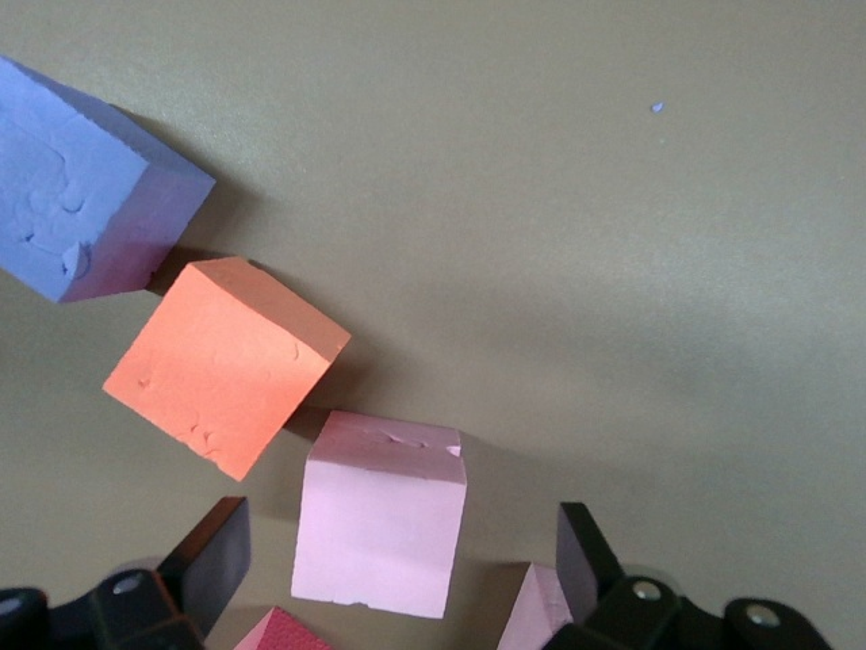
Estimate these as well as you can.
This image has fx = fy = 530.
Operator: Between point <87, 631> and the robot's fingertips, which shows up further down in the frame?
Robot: Point <87, 631>
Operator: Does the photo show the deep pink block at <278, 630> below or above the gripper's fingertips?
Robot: Below
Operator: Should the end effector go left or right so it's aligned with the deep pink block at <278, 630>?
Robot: Left
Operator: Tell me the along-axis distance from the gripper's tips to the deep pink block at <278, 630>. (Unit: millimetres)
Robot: 92 mm
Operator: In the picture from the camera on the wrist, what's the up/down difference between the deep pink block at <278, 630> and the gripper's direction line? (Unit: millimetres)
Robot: 98 mm down
